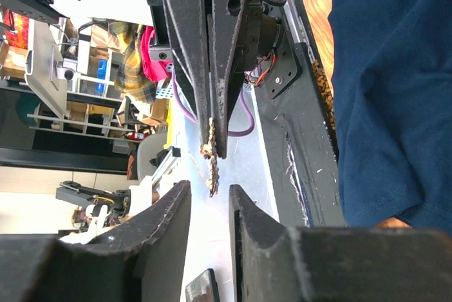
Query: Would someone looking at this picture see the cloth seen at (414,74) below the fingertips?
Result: No.
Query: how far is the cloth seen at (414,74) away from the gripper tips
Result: 21.6 centimetres from the fingertips.
